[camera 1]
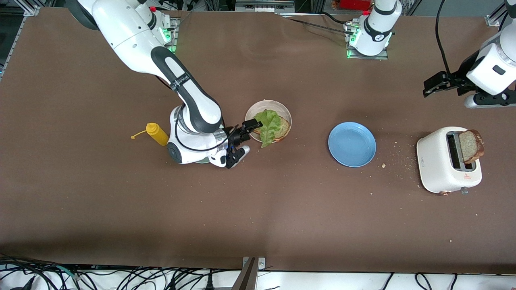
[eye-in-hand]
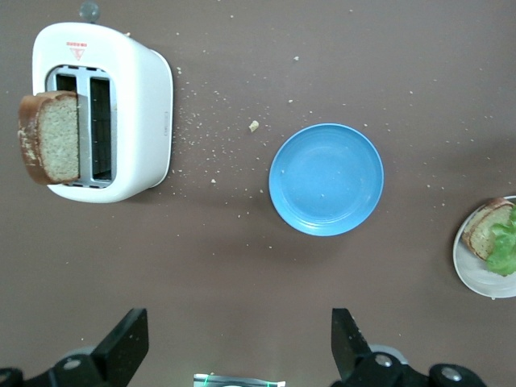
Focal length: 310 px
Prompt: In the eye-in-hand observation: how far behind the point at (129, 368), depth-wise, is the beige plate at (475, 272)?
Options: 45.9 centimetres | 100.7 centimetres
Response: 45.9 centimetres

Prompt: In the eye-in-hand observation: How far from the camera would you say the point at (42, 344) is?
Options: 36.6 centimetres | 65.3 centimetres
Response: 65.3 centimetres

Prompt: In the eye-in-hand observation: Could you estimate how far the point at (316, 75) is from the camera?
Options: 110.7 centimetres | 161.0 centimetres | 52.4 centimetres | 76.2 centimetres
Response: 52.4 centimetres

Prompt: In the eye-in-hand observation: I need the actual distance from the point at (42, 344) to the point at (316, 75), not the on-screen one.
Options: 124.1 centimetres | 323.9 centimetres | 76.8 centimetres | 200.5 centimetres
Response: 76.8 centimetres

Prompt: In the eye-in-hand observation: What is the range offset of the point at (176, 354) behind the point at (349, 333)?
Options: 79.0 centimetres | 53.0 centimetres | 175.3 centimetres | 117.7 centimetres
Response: 53.0 centimetres

